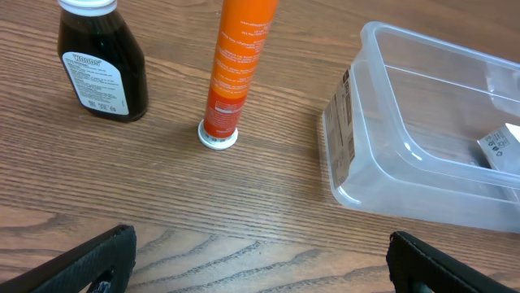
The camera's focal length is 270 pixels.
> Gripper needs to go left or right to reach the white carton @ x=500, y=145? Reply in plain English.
Relative to my fingers, the white carton @ x=500, y=145 is on my right.
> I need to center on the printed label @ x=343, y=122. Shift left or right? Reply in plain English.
To line up with the printed label @ x=343, y=122, the gripper must shift right.
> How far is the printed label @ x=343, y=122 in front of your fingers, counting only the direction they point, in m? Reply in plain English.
Only counting the approach direction, the printed label @ x=343, y=122 is forward of the fingertip plane by 0.130m.
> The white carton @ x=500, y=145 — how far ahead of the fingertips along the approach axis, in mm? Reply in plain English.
Only counting the approach direction, the white carton @ x=500, y=145 is forward of the fingertip plane by 188mm.
